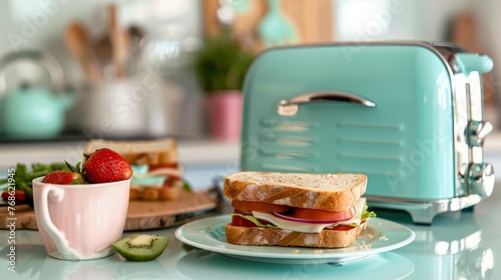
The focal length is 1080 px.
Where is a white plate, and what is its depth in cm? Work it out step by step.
Position in the image: (360, 249)
Opposite edges: (175, 235), (408, 243)
Size in the image = √((408 − 175)² + (243 − 235)²) = 233 px
True size ≈ 20.8 cm
Depth = focal length × true size / size in the image = 1080 × 20.8 / 233 = 96.4 cm
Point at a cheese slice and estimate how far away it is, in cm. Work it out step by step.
Position in the image: (310, 225)
Opposite edges: (253, 215), (361, 216)
Size in the image = √((361 − 253)² + (216 − 215)²) = 108 px
True size ≈ 9.6 cm
Depth = focal length × true size / size in the image = 1080 × 9.6 / 108 = 96.0 cm
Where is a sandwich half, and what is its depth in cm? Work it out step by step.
Position in the image: (296, 209)
Opposite edges: (231, 205), (374, 215)
Size in the image = √((374 − 231)² + (215 − 205)²) = 143 px
True size ≈ 12.7 cm
Depth = focal length × true size / size in the image = 1080 × 12.7 / 143 = 95.9 cm
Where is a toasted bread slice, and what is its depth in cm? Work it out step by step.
Position in the image: (297, 189)
Opposite edges: (224, 186), (364, 192)
Size in the image = √((364 − 224)² + (192 − 186)²) = 140 px
True size ≈ 12.6 cm
Depth = focal length × true size / size in the image = 1080 × 12.6 / 140 = 97.2 cm
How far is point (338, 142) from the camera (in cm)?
120.6
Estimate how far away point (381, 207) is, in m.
1.175
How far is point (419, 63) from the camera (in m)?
1.145
